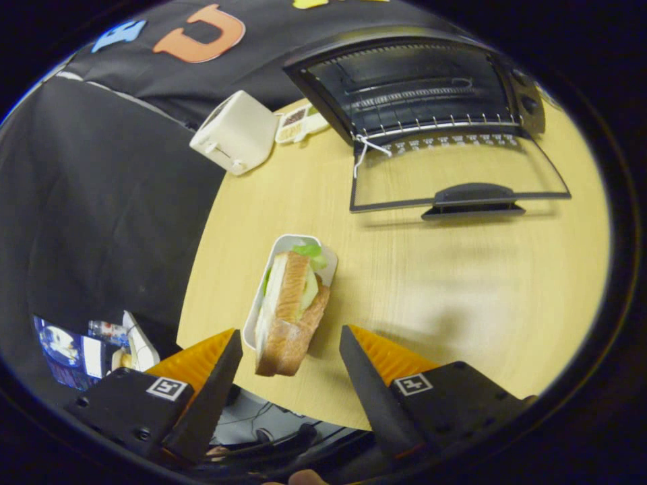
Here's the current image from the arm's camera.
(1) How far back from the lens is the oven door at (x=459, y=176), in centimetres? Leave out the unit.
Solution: 23.3
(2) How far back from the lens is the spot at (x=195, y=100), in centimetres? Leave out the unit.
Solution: 50.6
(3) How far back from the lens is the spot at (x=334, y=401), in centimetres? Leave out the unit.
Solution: 20.0
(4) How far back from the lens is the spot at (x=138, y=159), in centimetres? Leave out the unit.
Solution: 51.5
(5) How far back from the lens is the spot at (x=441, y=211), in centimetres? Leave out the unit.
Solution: 21.9
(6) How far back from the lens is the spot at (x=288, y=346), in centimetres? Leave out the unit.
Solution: 13.4
